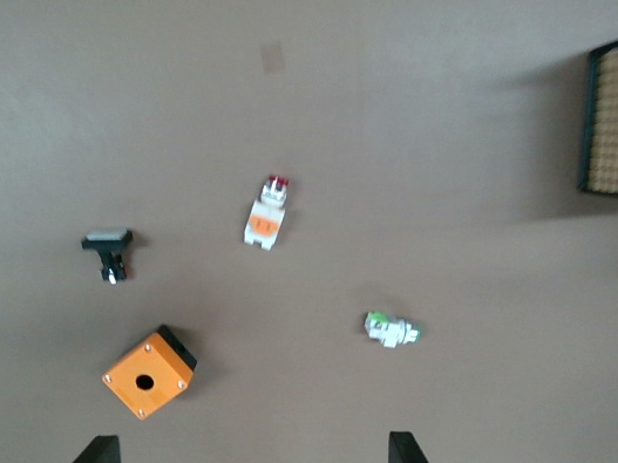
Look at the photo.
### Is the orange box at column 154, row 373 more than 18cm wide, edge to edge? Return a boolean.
false

